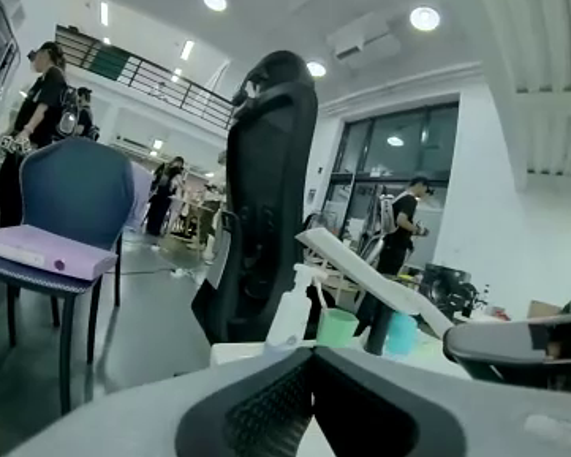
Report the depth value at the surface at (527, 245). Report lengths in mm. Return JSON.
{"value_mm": 2397}
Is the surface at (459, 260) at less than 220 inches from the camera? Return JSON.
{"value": true}
